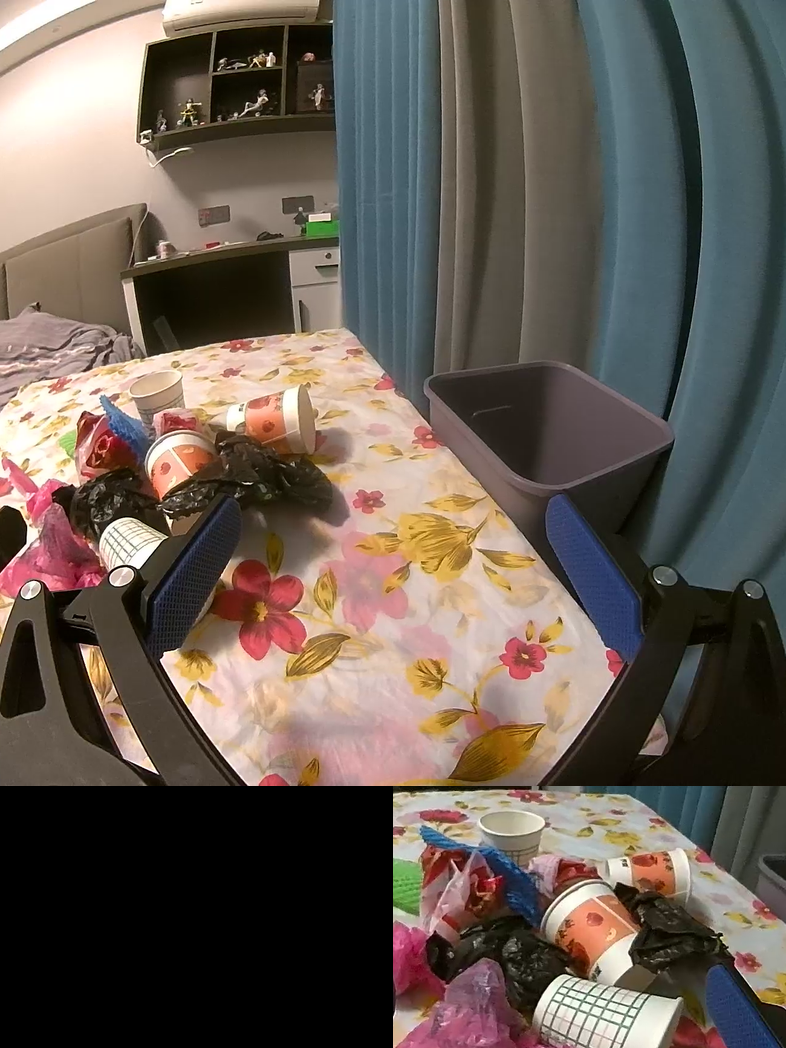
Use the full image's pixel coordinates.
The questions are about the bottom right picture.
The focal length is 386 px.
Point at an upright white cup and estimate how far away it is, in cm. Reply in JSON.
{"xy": [511, 837], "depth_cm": 36.9}
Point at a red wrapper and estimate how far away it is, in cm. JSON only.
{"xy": [461, 884], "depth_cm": 29.3}
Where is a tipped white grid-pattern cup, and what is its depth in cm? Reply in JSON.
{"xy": [606, 1032], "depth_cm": 19.3}
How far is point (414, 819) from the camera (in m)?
0.59
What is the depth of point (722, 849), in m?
0.73
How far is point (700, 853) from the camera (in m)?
0.56
